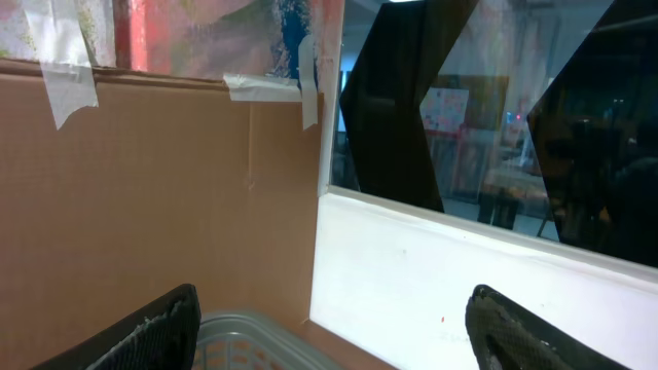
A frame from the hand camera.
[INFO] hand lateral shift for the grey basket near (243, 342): Left 126mm
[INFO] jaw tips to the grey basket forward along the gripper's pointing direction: 257mm
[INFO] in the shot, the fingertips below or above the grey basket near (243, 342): Above
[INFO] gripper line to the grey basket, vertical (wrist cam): Down 341mm
